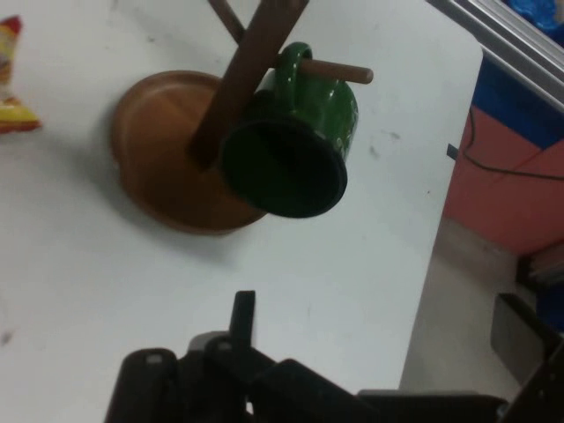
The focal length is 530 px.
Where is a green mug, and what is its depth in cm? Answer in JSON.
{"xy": [285, 153], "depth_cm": 40.2}
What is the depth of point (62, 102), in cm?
41.5
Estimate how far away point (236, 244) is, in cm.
42.5
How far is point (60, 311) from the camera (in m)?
0.349
